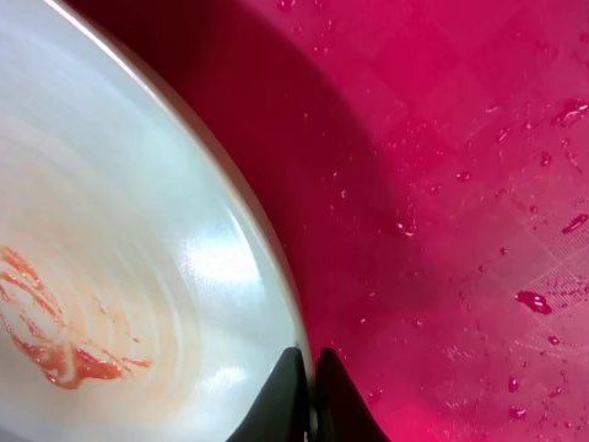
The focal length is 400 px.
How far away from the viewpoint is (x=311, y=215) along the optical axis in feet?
0.315

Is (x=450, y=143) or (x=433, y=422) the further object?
(x=433, y=422)

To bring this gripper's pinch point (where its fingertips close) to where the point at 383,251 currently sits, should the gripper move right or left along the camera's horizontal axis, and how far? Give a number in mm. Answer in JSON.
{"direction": "right", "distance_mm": 18}

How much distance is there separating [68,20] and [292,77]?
0.047m

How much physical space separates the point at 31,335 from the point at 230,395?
0.217ft

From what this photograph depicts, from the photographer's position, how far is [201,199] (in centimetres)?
9.3

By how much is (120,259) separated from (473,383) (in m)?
0.103

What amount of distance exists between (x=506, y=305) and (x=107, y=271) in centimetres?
10.4

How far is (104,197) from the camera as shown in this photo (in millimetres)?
98

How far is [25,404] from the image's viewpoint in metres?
0.137

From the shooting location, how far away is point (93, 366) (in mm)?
125

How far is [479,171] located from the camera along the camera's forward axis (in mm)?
84

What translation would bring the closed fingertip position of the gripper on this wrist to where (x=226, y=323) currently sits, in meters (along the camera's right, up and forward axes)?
(-0.021, 0.008, 0.011)

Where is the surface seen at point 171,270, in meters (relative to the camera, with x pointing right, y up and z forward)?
(-0.031, -0.013, 0.103)

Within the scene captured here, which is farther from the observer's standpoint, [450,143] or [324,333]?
[324,333]

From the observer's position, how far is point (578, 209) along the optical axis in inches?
3.29

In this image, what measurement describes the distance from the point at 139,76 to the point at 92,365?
91 mm

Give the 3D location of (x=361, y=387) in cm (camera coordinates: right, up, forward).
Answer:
(2.0, -5.0, 11.9)

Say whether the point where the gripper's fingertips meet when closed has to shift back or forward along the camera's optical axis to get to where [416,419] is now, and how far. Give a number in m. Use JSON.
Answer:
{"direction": "forward", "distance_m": 0.026}

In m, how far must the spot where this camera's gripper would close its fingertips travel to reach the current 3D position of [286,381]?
0.022

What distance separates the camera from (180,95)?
0.285 feet

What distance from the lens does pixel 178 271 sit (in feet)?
0.337

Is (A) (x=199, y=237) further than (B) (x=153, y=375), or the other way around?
(B) (x=153, y=375)

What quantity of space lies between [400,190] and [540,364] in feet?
0.209

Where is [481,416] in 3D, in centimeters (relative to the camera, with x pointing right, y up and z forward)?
(5.6, -5.9, 11.7)
